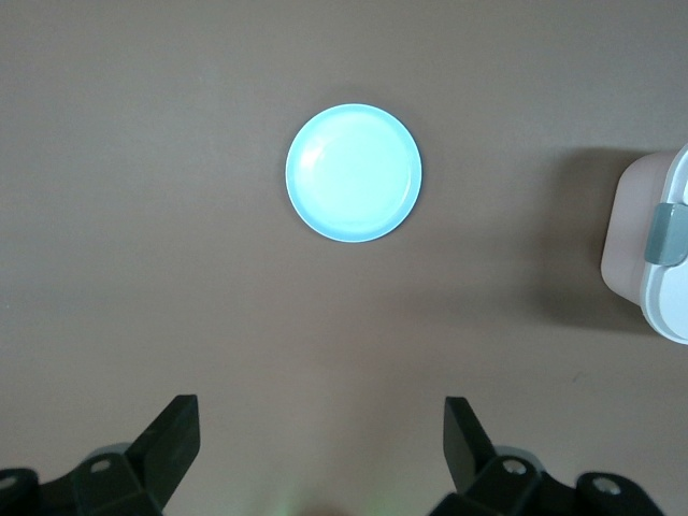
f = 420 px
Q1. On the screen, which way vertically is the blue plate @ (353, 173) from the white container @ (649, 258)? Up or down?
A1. Up

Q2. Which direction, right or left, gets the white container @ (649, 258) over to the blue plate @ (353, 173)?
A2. Left

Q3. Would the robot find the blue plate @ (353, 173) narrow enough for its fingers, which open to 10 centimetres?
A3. Nope

